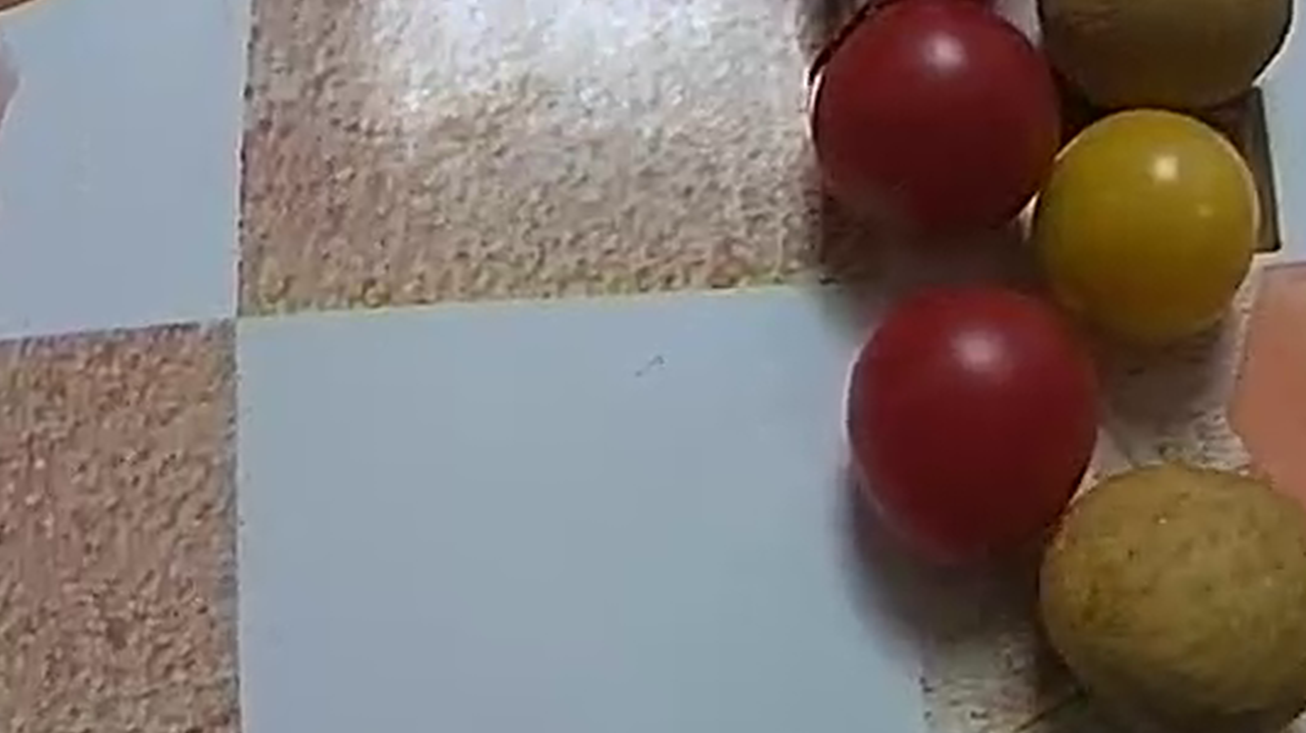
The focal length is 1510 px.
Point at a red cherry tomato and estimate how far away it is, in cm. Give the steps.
Location: (972, 406)
Edges: (973, 287), (973, 558)
Span in pixels = 558 - 287 = 271 px
Physical span ~ 2.3 cm
Distance = focal length * physical span / span in pixels = 1510 * 2.3 / 271 = 12.8 cm
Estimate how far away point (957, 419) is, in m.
0.126
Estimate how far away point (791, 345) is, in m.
0.144
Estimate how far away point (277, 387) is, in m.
0.139
